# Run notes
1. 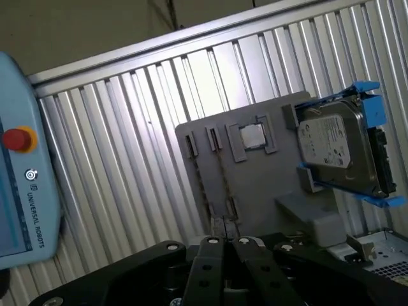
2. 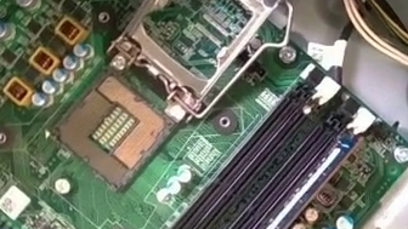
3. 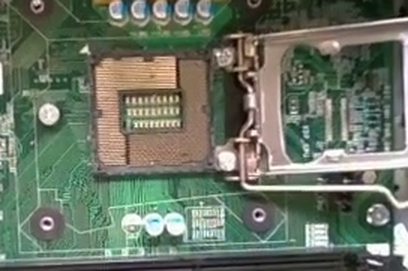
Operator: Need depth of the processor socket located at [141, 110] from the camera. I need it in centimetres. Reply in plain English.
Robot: The distance between the lens and the processor socket located at [141, 110] is 20.5 centimetres.
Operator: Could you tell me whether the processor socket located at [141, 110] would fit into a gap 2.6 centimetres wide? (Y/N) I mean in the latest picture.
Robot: N
